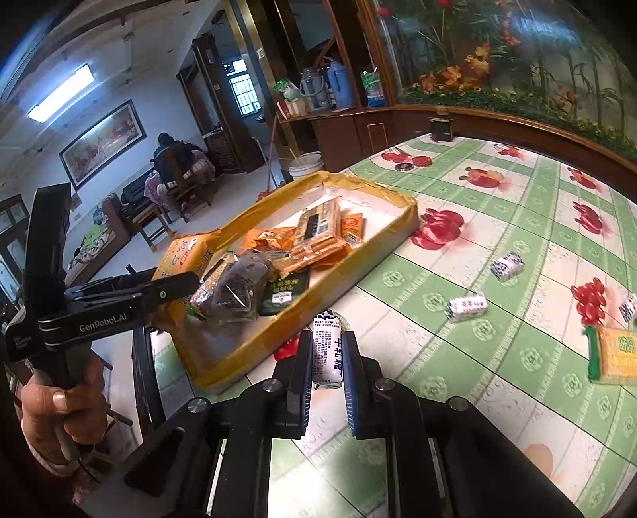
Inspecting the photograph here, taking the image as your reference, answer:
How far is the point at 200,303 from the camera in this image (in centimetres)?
25.5

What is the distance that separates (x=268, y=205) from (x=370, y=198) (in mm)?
148

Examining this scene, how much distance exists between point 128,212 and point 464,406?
4.900 metres

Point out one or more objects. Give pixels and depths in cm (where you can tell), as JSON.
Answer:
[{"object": "yellow-green cracker pack", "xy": [615, 355]}, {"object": "small white candy roll", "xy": [327, 351], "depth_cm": 11.2}]

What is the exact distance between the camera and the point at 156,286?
14.6 centimetres

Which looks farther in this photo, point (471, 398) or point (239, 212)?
point (239, 212)

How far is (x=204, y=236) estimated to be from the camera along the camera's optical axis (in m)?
0.197

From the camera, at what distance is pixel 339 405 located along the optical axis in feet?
0.532

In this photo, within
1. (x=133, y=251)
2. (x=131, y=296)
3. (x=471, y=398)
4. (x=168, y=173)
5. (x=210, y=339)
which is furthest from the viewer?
(x=133, y=251)

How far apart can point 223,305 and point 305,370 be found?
0.160 m

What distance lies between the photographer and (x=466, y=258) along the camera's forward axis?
227 millimetres

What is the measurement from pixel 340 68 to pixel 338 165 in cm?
74.5

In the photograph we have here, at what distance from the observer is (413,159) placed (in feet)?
1.386

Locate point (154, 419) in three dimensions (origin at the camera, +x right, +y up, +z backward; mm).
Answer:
(-166, -141, -163)

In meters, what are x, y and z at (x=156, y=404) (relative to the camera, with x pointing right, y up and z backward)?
(-0.173, -0.133, -0.181)

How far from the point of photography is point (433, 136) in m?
0.514

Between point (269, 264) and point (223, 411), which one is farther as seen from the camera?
point (269, 264)

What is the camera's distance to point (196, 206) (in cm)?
301.8
